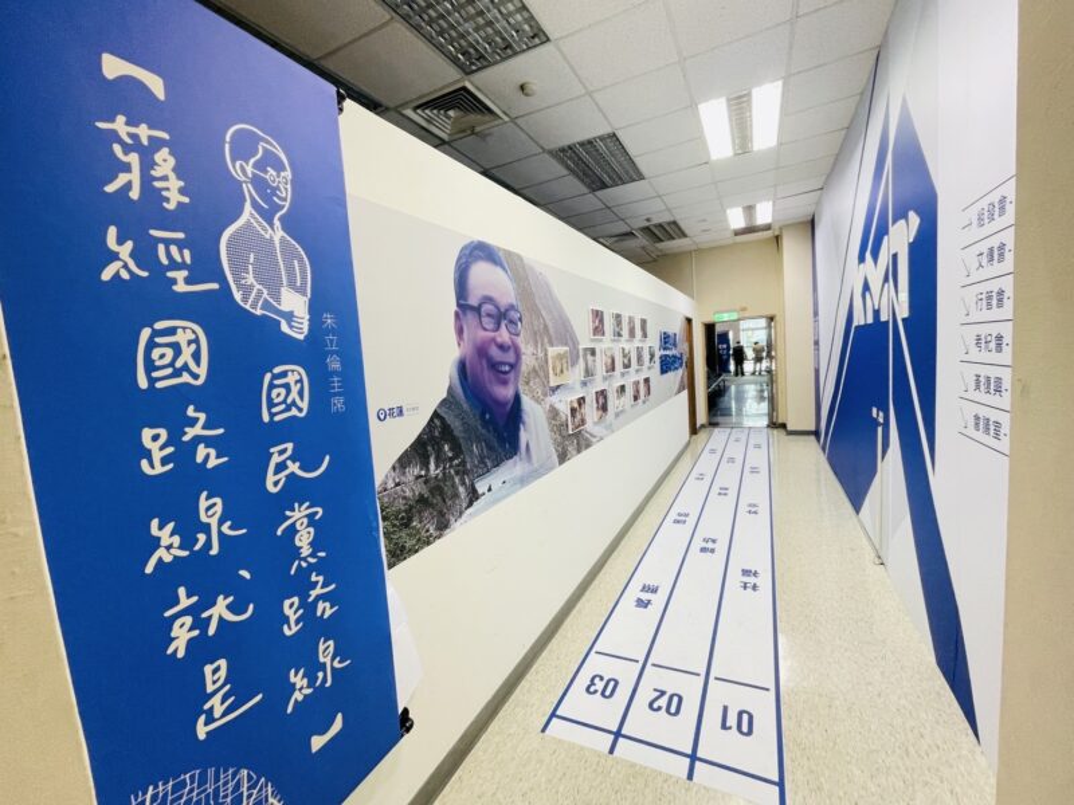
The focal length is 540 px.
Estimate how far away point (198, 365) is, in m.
1.073
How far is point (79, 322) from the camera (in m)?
0.955
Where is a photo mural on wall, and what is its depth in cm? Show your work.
Position in the image: (514, 385)
Edges: (383, 527), (606, 286)
Apparent size = sqrt((606 - 383)^2 + (527 - 286)^2) = 328 px
Real size: about 127.0 cm
Distance from the camera = focal length * real size / apparent size = 540 * 127.0 / 328 = 209.1 cm
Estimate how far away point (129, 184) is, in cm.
100.0
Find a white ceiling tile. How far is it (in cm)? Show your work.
Position in the image: (385, 69)
Edges: (322, 59), (459, 74)
Apparent size = sqrt((459 - 322)^2 + (74 - 59)^2) = 138 px
Real size: about 59.7 cm
Distance from the camera = focal length * real size / apparent size = 540 * 59.7 / 138 = 233.6 cm
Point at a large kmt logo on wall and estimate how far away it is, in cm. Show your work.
Position in the image: (897, 376)
Edges: (886, 118), (972, 725)
Apparent size = sqrt((972 - 886)^2 + (725 - 118)^2) = 613 px
Real size: about 262.6 cm
Distance from the camera = focal length * real size / apparent size = 540 * 262.6 / 613 = 231.3 cm
